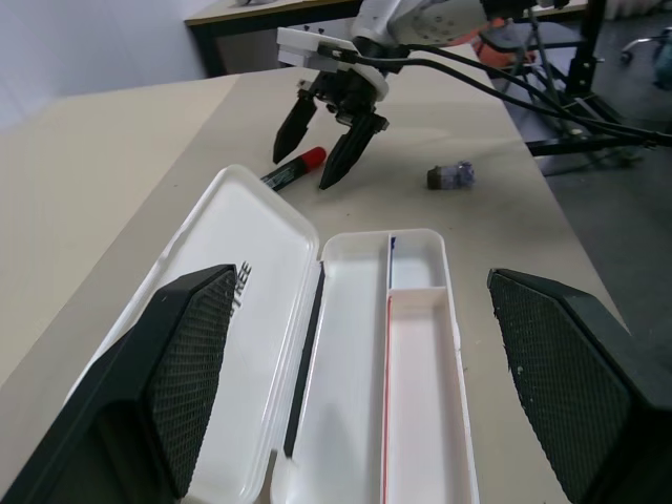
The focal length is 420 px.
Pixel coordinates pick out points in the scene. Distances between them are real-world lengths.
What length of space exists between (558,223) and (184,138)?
461 mm

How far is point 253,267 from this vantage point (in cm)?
25.1

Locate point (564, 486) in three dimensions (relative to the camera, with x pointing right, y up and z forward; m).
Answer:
(0.040, -0.041, 0.071)

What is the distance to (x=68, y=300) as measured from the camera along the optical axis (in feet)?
1.096

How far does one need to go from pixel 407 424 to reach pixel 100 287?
27.4cm

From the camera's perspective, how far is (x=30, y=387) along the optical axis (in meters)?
0.269

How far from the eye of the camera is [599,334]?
0.217ft

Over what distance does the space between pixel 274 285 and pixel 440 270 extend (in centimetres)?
11.4

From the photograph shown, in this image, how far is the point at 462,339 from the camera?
0.243 meters

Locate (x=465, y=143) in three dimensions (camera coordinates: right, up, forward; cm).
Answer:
(13.4, 11.3, 42.3)

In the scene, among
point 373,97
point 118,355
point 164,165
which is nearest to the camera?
point 118,355

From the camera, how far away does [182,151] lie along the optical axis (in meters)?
0.521

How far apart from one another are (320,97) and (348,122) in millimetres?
36

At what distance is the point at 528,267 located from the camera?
0.278m

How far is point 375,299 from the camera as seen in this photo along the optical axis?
0.914 feet

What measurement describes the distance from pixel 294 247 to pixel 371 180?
0.450ft

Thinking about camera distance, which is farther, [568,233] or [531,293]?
[568,233]

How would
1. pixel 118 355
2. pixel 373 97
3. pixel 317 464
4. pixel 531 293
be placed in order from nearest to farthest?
pixel 118 355
pixel 531 293
pixel 317 464
pixel 373 97

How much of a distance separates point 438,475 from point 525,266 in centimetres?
15.4

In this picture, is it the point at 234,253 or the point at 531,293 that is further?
the point at 234,253

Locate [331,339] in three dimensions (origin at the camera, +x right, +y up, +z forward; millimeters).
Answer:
(-2, -54, 260)

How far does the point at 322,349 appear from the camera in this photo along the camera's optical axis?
0.255m

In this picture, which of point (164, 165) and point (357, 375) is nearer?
point (357, 375)
